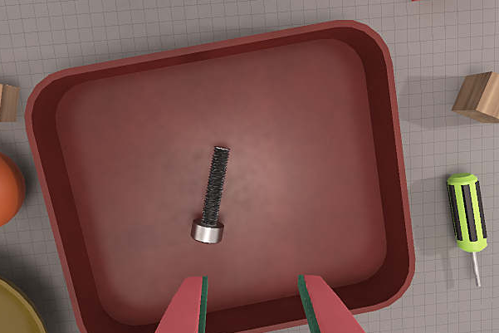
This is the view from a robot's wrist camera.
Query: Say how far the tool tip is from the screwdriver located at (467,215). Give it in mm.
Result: around 208mm
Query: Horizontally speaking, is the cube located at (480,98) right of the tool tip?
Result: yes
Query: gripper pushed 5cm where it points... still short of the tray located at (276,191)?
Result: yes
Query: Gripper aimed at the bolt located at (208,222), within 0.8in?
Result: no
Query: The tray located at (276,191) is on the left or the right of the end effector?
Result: right
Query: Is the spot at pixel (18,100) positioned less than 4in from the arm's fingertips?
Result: no
